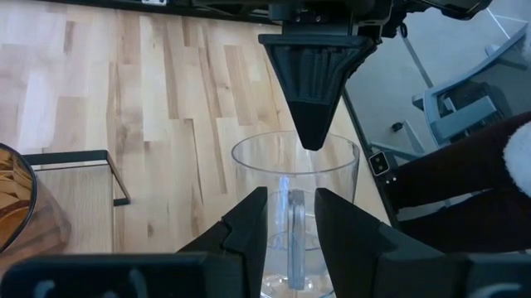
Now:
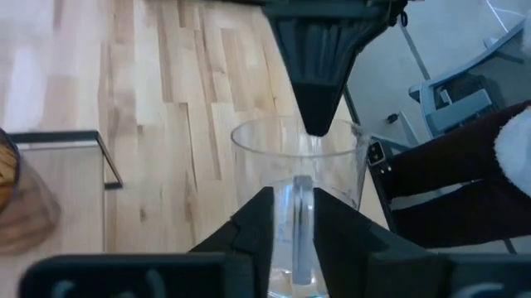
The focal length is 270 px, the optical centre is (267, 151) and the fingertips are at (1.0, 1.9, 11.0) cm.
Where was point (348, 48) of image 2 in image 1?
[337, 71]
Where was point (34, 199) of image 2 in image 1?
[47, 219]
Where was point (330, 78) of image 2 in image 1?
[322, 97]
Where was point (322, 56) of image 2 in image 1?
[314, 78]
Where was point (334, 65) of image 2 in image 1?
[326, 86]
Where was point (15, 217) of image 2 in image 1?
[30, 237]
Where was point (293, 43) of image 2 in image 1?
[287, 67]
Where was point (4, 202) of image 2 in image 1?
[21, 223]
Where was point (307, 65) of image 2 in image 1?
[301, 86]
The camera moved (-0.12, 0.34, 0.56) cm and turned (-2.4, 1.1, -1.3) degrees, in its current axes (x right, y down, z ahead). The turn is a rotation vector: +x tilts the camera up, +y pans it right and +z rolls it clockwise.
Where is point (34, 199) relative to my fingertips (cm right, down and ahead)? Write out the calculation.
Same point in image 1: (47, 219)
Lens distortion: small
Corrected for the turn = (47, 219) rotated by (2.4, -1.1, 1.3) degrees = (39, 203)
Shift in x = 39 − 34 = 5 px, too small to triangulate
Depth ≈ 18.3 cm
Right of the camera ≈ -16.1 cm
Down from the camera ≈ 3.3 cm
Offset = (right, down, depth) − fingertips = (-16.1, 3.3, 18.3) − (1.0, 1.9, 11.0) = (-17.1, 1.4, 7.3) cm
Between the fingers? no
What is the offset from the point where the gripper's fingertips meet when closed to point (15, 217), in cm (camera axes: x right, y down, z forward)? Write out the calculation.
Same point in image 1: (30, 237)
Lens distortion: small
Corrected for the turn = (30, 237) rotated by (2.4, -1.1, 1.3) degrees = (22, 221)
Shift in x = 22 − 15 = 7 px, too small to triangulate
Depth ≈ 16.1 cm
Right of the camera ≈ -15.3 cm
Down from the camera ≈ 4.0 cm
Offset = (right, down, depth) − fingertips = (-15.3, 4.0, 16.1) − (1.0, 1.9, 11.0) = (-16.3, 2.1, 5.1) cm
Between the fingers? no
